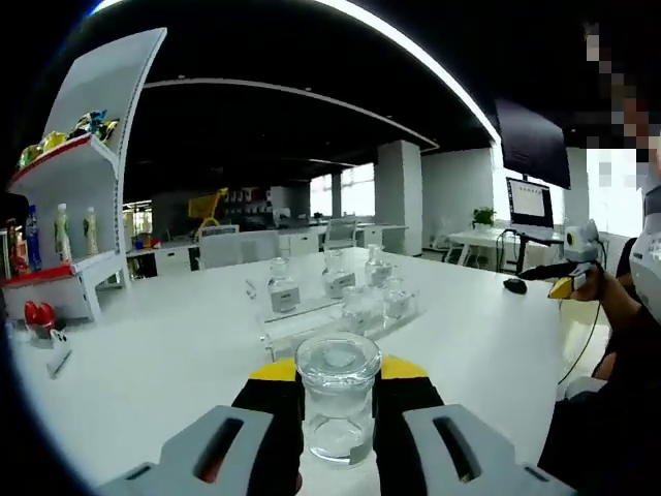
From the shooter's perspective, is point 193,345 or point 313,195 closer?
point 193,345

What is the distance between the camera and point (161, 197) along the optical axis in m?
3.62

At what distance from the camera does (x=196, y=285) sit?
679mm

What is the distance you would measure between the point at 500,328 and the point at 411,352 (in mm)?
226

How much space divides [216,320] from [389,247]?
4.35 meters

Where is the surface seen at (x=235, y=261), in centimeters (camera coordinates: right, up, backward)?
(-54.2, -5.4, -107.6)

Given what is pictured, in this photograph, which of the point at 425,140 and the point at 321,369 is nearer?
the point at 321,369

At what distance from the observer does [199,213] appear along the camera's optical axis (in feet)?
7.12

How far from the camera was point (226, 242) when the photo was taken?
1040 mm

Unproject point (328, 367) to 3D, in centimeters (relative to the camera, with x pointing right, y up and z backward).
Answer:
(-0.4, -4.8, -8.3)

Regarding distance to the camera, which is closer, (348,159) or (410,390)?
(410,390)

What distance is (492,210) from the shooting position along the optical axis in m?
2.44

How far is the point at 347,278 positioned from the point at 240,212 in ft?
16.64

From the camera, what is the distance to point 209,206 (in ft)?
7.26

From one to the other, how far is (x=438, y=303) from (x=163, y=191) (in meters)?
5.45

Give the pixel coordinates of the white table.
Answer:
(155, 351)

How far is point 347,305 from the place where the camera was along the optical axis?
392 millimetres

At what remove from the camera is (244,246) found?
110.2 centimetres
